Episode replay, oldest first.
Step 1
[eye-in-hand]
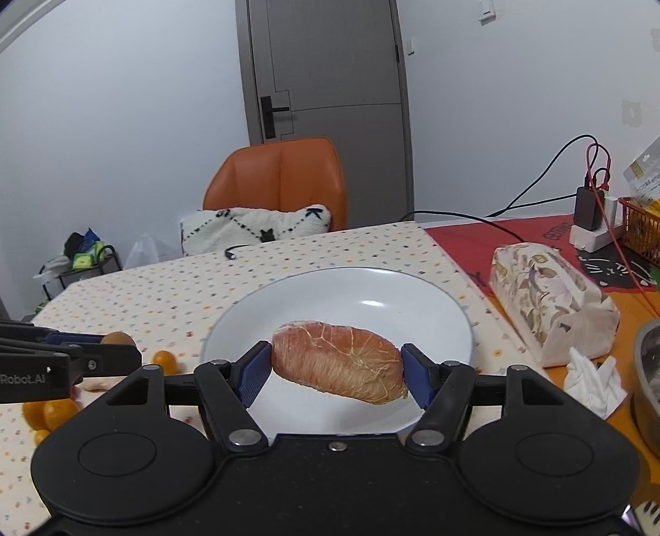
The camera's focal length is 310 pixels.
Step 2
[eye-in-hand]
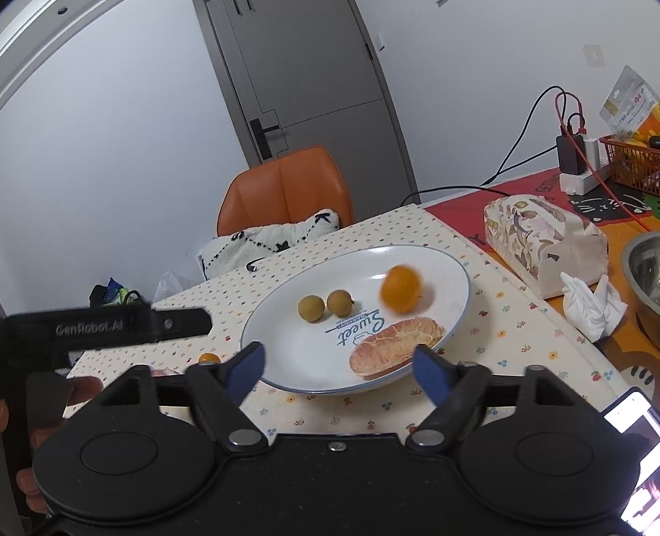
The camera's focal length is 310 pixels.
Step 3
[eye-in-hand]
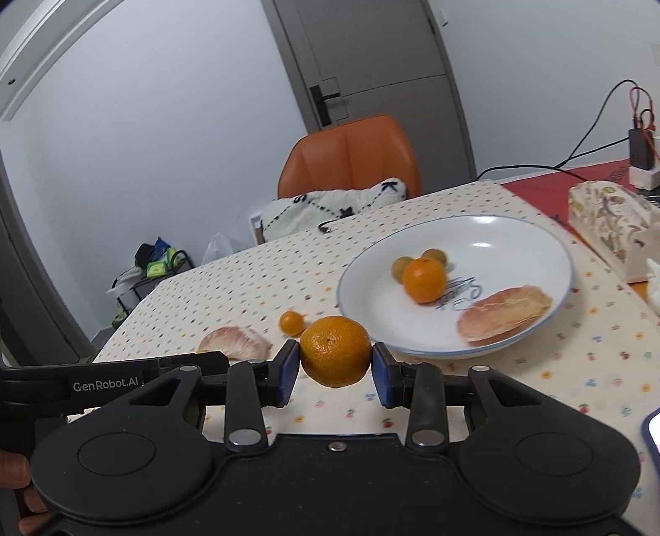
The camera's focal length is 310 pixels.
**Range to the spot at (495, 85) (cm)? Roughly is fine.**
106

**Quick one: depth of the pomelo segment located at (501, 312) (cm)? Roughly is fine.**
20

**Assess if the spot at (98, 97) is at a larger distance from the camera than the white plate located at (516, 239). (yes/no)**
yes

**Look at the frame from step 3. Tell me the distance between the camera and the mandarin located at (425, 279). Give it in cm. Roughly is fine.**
26

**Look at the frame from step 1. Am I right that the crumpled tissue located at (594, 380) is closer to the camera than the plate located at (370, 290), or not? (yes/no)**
yes

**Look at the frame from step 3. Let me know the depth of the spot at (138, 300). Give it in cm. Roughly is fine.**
202

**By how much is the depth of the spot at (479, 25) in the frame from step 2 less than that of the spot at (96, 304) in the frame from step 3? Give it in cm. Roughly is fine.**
151

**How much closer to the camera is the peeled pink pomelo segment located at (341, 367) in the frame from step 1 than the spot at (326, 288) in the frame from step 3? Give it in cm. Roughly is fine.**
25

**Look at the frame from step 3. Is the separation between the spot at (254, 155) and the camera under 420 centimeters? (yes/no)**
yes

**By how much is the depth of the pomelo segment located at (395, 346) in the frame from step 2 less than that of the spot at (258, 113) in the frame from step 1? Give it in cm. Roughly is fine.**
129

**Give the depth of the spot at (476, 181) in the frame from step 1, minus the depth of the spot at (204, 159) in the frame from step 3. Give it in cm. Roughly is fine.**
-59

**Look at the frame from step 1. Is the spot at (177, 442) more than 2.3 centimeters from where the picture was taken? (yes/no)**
yes

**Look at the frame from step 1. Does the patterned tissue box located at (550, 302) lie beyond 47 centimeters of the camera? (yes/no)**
no

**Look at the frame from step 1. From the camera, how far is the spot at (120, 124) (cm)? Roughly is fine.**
139

